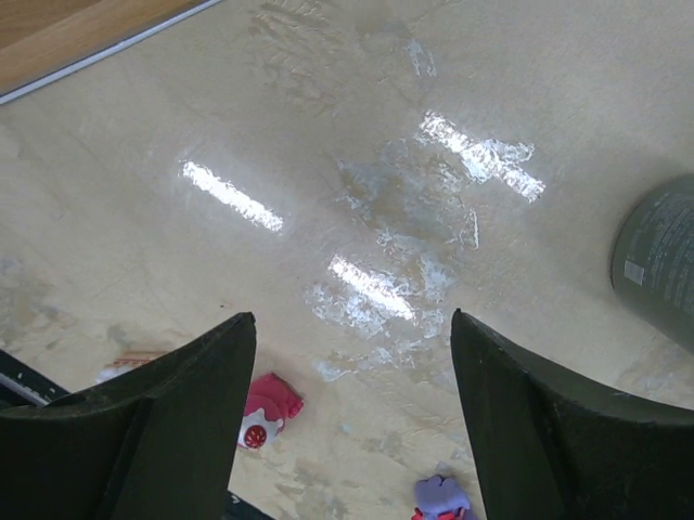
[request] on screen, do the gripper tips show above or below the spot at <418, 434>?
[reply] Above
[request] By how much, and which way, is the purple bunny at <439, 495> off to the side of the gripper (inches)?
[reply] Right: 2.4 in
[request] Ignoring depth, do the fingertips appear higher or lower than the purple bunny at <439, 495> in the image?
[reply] Higher
